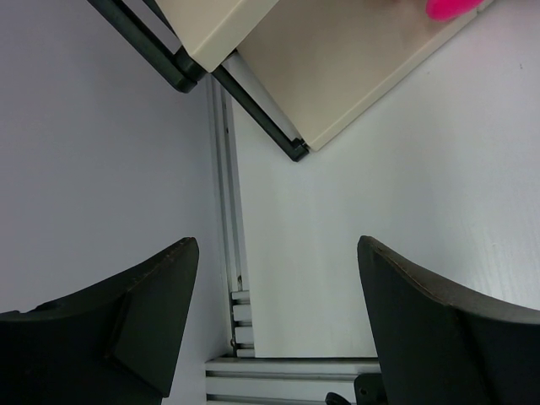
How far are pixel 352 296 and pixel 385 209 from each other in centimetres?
10.6

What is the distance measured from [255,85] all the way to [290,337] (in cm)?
34.6

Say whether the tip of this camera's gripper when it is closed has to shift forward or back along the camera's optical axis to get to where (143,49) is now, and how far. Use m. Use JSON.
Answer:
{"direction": "forward", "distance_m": 0.081}

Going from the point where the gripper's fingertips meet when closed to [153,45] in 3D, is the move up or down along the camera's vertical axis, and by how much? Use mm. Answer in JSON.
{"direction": "up", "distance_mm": 130}

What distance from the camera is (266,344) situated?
16.43 inches

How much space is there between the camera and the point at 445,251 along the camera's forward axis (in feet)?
1.102

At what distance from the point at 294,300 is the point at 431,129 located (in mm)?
255

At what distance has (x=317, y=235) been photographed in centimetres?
40.5

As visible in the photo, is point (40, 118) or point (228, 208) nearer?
point (40, 118)

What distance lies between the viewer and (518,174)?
12.41 inches

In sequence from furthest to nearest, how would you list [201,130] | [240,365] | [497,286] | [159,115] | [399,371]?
[201,130]
[159,115]
[240,365]
[497,286]
[399,371]

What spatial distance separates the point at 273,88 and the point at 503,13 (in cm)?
26.3

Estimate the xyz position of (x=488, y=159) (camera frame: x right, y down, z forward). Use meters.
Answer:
(0.216, -0.043, 0.329)

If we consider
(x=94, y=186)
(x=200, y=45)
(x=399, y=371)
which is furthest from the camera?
(x=94, y=186)

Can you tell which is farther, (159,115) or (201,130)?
(201,130)

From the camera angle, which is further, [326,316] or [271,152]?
[271,152]

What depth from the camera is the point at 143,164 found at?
432mm

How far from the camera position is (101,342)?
70 millimetres

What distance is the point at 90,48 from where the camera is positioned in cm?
39.7

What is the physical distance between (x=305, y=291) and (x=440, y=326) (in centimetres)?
34.1

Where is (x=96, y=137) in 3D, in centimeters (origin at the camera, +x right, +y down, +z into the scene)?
(-20.7, -7.7, 38.1)

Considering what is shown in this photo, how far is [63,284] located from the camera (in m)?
0.317

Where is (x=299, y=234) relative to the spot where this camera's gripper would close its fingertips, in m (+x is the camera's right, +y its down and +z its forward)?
(0.031, 0.021, 0.268)

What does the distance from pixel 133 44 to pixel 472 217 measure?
13.33 inches

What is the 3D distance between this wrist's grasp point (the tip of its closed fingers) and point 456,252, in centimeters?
26.0

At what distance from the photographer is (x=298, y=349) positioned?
39.6 cm

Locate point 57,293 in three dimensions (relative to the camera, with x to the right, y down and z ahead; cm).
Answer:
(-20.6, 8.6, 31.1)
